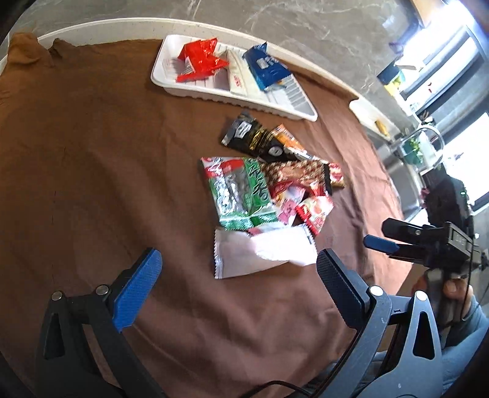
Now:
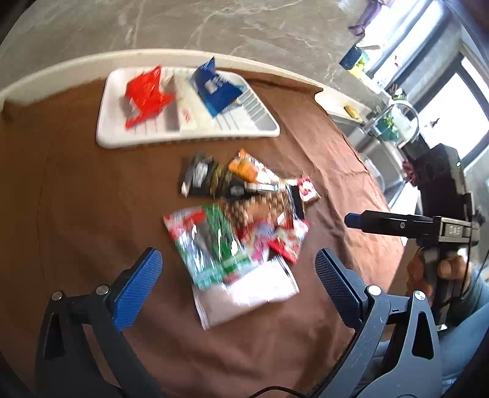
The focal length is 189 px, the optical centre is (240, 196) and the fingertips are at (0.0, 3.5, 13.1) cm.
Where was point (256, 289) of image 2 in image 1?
[277, 249]
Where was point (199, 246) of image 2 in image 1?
[231, 190]
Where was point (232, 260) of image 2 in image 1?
[260, 213]
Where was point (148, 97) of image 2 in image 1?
[205, 58]
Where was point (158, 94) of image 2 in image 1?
[214, 57]
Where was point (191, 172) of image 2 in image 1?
[234, 126]
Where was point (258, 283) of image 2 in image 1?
[280, 244]
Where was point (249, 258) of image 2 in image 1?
[276, 216]
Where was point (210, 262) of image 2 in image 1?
[239, 209]
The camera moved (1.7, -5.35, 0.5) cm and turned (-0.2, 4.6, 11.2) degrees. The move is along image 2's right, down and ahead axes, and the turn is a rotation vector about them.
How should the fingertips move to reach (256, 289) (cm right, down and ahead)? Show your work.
In image 1: (277, 249)
Lens distortion: too large to triangulate
Depth by eye ~ 17.4 cm
Right of the camera ~ 1.6 cm
Down from the camera ~ 9.4 cm
From the fingertips = (right, down, depth) - fingertips = (1.6, 9.4, 17.4) - (0.0, 3.5, 13.1) = (1.6, 5.9, 4.3) cm
Between the fingers? no
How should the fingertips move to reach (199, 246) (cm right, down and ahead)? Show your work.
In image 1: (231, 190)
Lens distortion: small
Corrected for the turn = (231, 190) rotated by (0.2, -4.6, -11.2) degrees = (215, 193)
Parallax in y = 193 - 246 = -53 px
Pixels from centre = 193 - 196 = -3 px
Depth = (focal length * move down - pixels from centre * move ahead) / parallax = (189 * (-5.35) - (-3) * 0.5) / (-53) = (-1011.15 - (-1.5)) / (-53) = -1009.65 / (-53) = 19.1 cm
Right of the camera ~ -4.3 cm
Down from the camera ~ 5.2 cm
From the fingertips = (right, down, depth) - fingertips = (-4.3, 5.2, 19.1) - (0.0, 3.5, 13.1) = (-4.3, 1.7, 6.0) cm
Between the fingers? no
